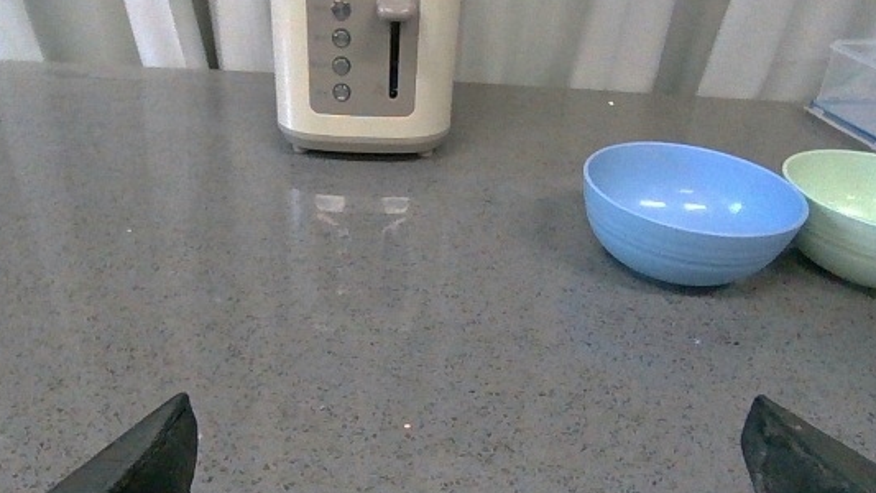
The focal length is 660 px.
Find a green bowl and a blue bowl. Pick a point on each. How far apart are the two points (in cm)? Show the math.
Green bowl: pixel (865, 230), depth: about 37.8 cm
Blue bowl: pixel (689, 214), depth: about 45.4 cm
Gap across the image: about 7.2 cm
Depth gap = 45.4 - 37.8 = 7.6 cm
Straight-line distance = sqrt(gap across the image^2 + depth gap^2) = sqrt(7.2^2 + 7.6^2) = 10.5 cm
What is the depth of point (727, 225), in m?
0.437
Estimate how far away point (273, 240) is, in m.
0.442
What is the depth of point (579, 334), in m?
0.362
